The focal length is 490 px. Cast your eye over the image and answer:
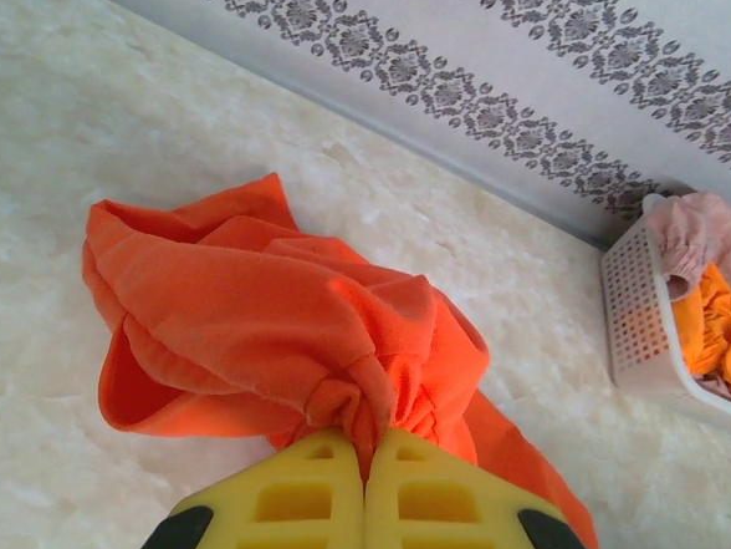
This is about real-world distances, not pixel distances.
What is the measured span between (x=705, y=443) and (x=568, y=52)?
1.669 feet

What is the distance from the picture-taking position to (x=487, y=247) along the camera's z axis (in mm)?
580

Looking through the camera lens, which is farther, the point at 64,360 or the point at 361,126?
the point at 361,126

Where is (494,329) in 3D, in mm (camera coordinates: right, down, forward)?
(138, 59, 527)

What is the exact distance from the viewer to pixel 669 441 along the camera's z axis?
585 mm

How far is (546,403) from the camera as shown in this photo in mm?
517

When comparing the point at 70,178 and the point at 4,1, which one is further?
the point at 4,1

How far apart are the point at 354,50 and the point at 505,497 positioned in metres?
0.53

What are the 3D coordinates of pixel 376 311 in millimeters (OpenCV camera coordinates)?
(2, 7, 98)

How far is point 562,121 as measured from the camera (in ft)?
1.85

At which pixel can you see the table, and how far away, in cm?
[122, 125], 42.3 cm

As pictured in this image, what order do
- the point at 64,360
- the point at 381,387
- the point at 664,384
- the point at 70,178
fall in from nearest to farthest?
the point at 381,387
the point at 64,360
the point at 70,178
the point at 664,384

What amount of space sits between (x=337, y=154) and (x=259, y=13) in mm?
160

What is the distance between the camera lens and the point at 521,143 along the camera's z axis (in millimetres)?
598

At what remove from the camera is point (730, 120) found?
538 mm

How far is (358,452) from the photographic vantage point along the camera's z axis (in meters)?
0.08

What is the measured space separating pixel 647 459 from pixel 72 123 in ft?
2.21

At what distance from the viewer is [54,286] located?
0.34 m

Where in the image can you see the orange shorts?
(259,313)
